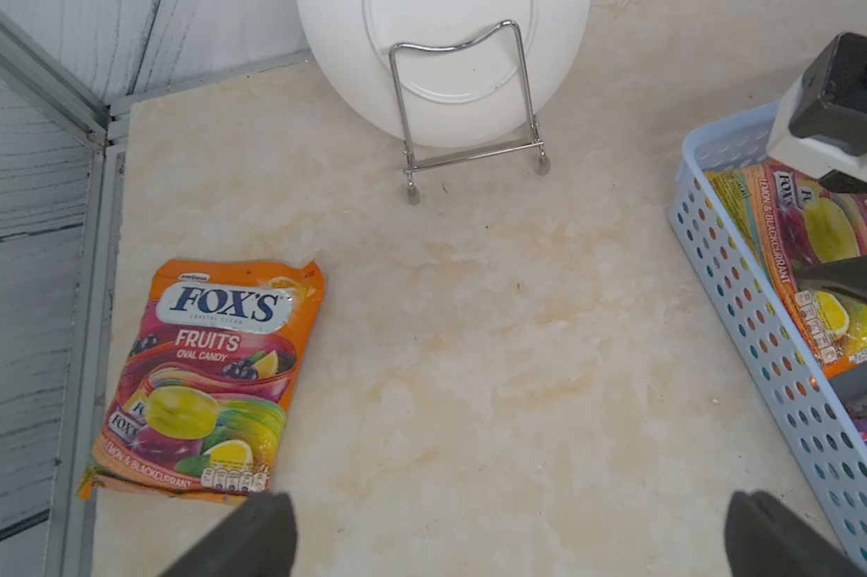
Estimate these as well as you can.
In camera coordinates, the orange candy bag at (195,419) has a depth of 308 mm.
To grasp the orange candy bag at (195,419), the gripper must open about 118 mm.
